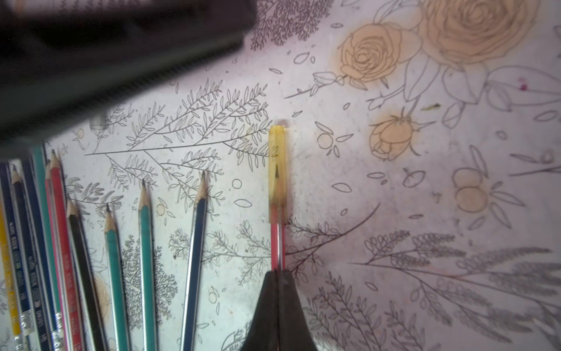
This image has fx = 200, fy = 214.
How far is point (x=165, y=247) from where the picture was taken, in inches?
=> 5.3
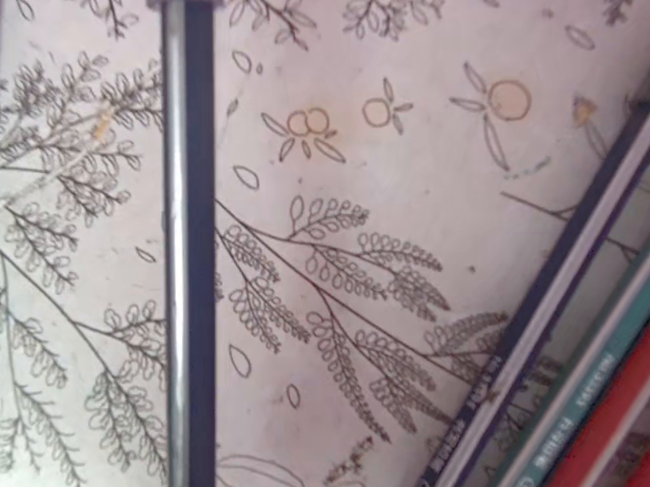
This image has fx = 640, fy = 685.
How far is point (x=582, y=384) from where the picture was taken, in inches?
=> 5.6
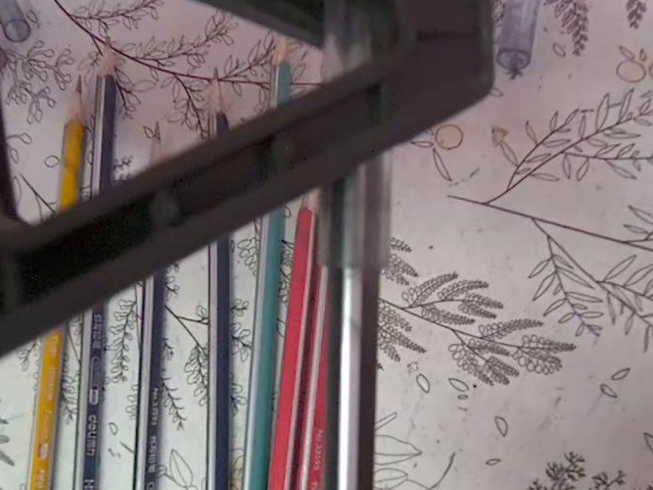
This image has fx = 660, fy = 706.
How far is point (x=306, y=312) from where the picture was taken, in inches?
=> 7.9
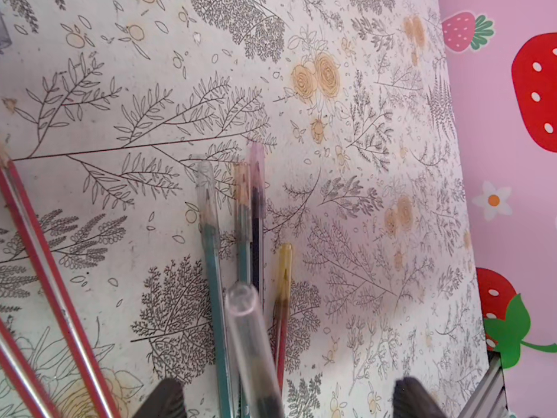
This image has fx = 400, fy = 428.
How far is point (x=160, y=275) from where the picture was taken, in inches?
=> 7.9
